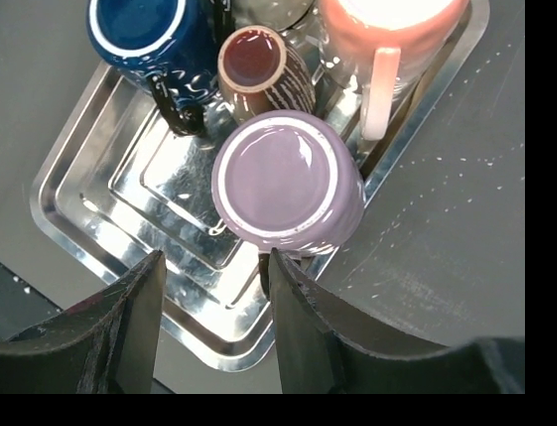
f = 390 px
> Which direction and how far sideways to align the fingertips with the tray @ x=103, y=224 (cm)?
left: 10.7
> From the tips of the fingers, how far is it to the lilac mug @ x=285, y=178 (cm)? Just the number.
9.0
